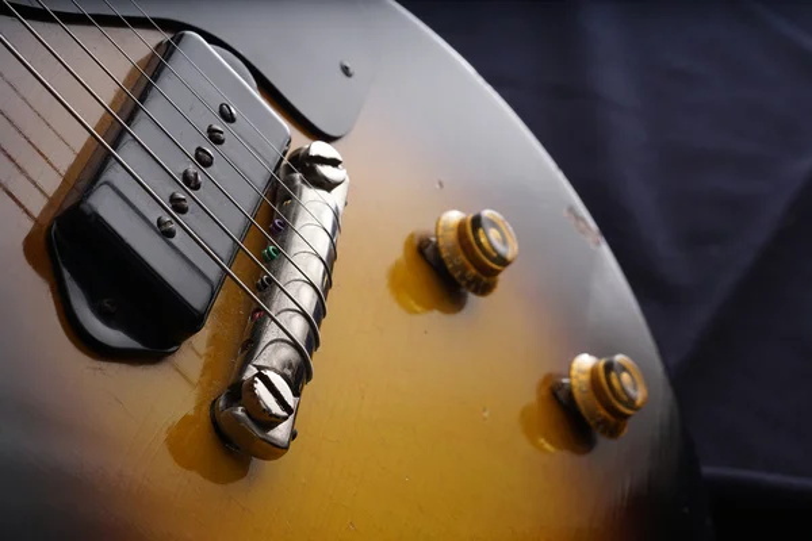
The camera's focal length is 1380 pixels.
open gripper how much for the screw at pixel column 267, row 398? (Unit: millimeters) 12mm
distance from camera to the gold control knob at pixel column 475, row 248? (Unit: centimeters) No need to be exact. 41cm
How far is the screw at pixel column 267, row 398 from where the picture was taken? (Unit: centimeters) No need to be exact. 31cm
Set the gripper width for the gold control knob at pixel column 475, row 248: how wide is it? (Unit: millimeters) 26mm
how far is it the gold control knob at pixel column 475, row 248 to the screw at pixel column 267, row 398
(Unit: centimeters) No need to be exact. 12cm
